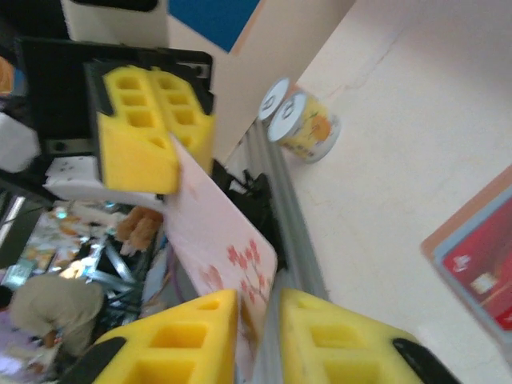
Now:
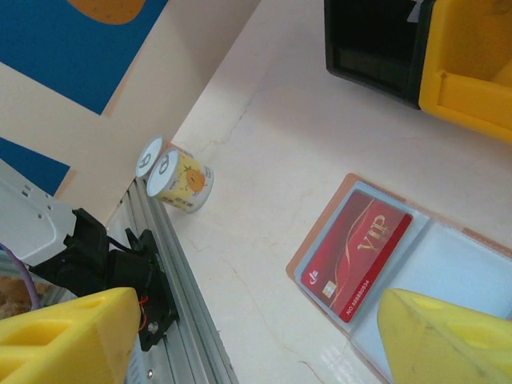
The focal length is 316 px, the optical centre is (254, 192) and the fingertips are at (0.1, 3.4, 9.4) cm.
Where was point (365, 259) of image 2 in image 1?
out of view
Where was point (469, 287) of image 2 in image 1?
out of view
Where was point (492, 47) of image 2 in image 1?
out of view
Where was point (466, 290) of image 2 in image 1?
out of view
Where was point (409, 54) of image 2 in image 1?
out of view
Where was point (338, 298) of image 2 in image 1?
[494, 299]
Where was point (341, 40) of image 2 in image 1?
out of view
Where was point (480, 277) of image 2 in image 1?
out of view
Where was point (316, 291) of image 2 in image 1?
[461, 281]
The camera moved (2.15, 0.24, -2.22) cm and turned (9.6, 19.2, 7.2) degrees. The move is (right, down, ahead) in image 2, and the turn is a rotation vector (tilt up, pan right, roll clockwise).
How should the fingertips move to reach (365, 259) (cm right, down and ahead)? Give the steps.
Match in image 1: out of view, so can't triangulate
Depth ~ 22.2 cm
Right of the camera = (x - centre x) * depth / focal length = (365 - 254) * 22.2 / 316 = 7.8 cm
Down from the camera = (y - centre y) * depth / focal length = (259 - 192) * 22.2 / 316 = 4.7 cm
Offset = (right, down, depth) - fingertips = (7.8, 4.7, 22.2) - (0.1, 3.4, 9.4) = (7.7, 1.3, 12.8) cm
Is that point where the fingertips would close? no
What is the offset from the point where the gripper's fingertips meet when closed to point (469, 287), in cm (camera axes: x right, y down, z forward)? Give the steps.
Match in image 1: out of view, so can't triangulate
Depth ~ 17.1 cm
Right of the camera ~ 11.8 cm
Down from the camera ~ 5.3 cm
Offset = (right, down, depth) - fingertips = (11.8, 5.3, 17.1) - (0.1, 3.4, 9.4) = (11.7, 1.9, 7.7) cm
Is that point where the fingertips would close? no
